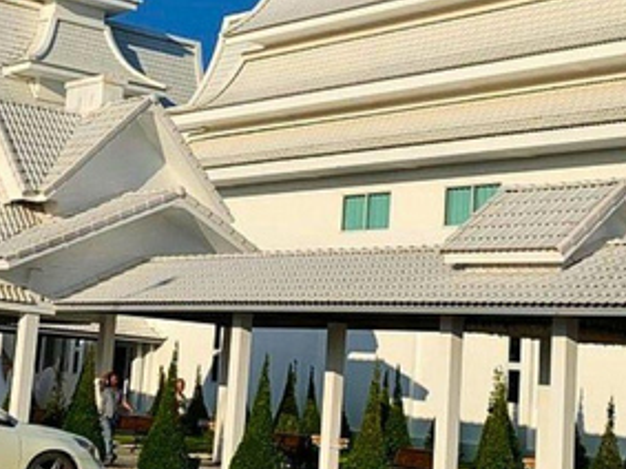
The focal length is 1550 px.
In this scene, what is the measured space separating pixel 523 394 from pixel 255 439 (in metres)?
11.9

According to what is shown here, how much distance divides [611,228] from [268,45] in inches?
1001

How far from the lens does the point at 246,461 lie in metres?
23.5

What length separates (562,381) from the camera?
1917 cm

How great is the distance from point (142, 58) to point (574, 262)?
137ft

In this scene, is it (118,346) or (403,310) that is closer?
(403,310)

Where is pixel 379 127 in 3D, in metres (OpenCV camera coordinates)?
(1.68, -2.72, 39.10)

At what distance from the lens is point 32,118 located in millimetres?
31274

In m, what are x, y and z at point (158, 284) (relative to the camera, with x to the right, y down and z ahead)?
(-2.61, 0.83, 26.53)

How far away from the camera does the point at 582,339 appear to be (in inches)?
926

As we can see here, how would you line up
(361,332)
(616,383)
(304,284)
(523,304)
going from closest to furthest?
(523,304), (304,284), (616,383), (361,332)

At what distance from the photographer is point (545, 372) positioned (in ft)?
71.4

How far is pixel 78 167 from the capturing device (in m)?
29.7

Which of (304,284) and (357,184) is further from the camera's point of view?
(357,184)

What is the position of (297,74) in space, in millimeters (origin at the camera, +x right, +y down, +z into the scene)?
(-434, -4496, 43333)

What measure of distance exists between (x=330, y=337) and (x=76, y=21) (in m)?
34.8

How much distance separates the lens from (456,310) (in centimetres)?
1953

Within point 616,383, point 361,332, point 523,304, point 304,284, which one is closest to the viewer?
point 523,304

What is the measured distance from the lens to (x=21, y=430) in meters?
20.1

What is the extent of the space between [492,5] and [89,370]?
1595 centimetres

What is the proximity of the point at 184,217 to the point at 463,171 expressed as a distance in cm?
930

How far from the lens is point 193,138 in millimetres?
45821

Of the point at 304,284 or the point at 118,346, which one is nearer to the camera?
the point at 304,284
